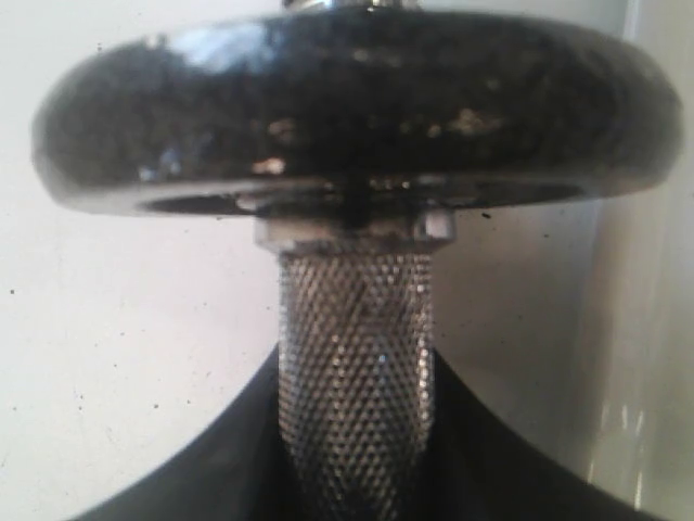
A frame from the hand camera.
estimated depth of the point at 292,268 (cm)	7.7
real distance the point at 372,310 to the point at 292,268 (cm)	1.3
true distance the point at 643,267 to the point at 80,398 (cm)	15.8
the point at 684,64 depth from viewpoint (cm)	12.2
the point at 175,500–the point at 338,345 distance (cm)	2.7
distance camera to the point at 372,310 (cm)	7.4
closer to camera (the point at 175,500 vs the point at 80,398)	point at 175,500
